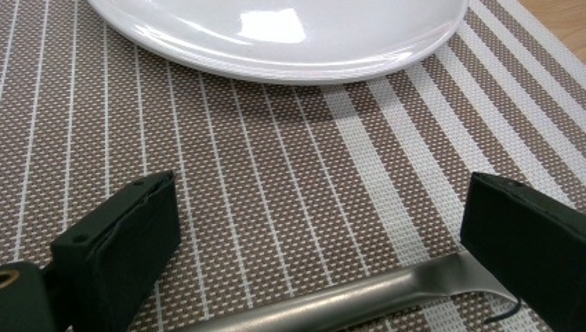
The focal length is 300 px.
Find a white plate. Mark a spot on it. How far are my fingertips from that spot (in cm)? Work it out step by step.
Where the fingertips would meet: at (317, 185), depth ≈ 11.4 cm
White plate: at (285, 42), depth ≈ 14.4 cm
Ahead = object depth - fingertip depth = 14.4 - 11.4 = 3.0 cm
Right of the fingertips ≈ -1.3 cm
Down from the fingertips ≈ -6.7 cm
Total distance = √(ahead² + right² + down²) = √(3.0² + (-1.3)² + (-6.7)²) = 7.5 cm
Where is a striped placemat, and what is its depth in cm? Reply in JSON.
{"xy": [324, 170], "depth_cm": 11.5}
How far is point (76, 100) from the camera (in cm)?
12.0
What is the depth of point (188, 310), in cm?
8.7
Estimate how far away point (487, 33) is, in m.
0.168
